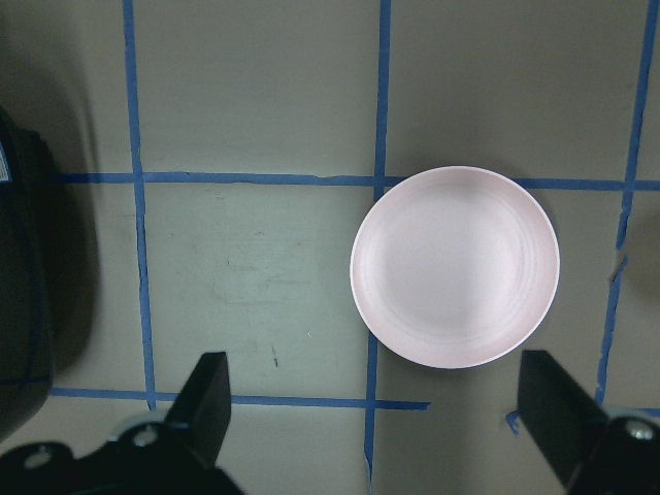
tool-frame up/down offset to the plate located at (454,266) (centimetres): down by 5
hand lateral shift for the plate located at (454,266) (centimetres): right by 10
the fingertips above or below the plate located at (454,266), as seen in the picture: below
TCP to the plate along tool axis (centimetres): 32
